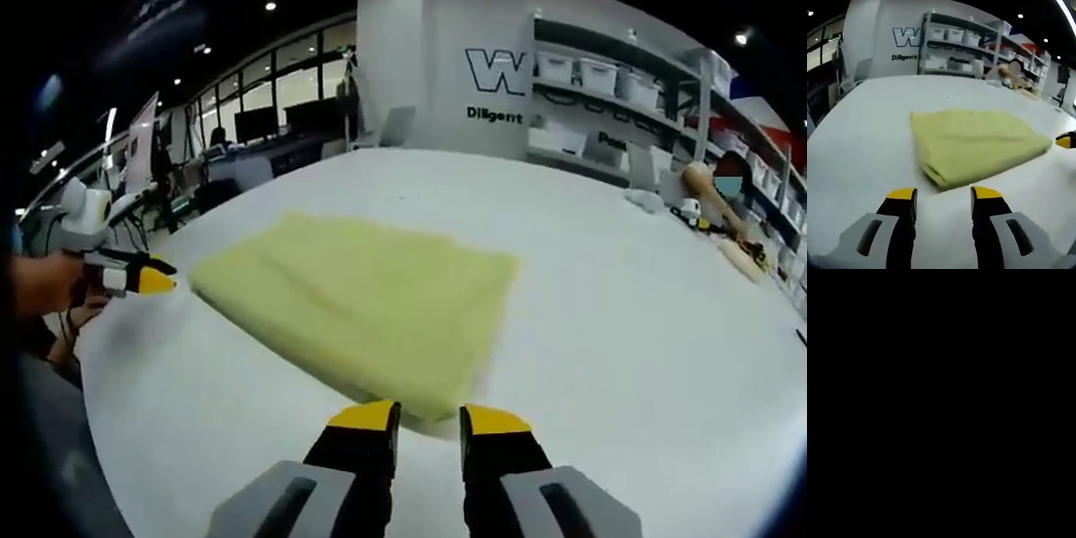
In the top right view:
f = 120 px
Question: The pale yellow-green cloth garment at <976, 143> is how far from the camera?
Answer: 22.4 centimeters.

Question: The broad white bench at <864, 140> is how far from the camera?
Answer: 21.2 centimeters.

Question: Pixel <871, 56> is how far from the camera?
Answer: 155.3 centimeters.

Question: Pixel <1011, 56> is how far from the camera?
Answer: 206.9 centimeters.

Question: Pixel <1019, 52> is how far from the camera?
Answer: 245.1 centimeters.

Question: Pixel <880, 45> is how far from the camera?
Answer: 164.4 centimeters.

